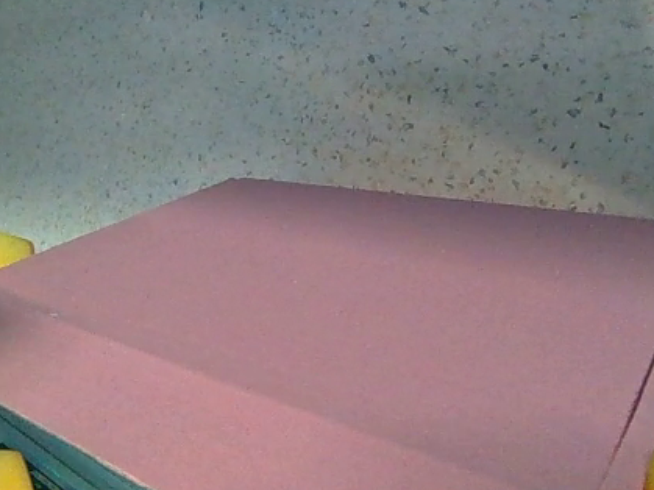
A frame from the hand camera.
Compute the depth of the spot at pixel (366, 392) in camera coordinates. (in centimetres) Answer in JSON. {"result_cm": 12.7}
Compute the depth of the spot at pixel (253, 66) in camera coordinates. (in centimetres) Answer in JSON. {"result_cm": 33.0}
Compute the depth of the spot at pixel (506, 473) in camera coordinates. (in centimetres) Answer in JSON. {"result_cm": 10.3}
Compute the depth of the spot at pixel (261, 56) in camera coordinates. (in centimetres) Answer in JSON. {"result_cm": 32.7}
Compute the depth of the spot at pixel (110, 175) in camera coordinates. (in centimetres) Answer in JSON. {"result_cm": 42.6}
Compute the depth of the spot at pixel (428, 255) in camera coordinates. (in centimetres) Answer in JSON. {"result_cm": 19.0}
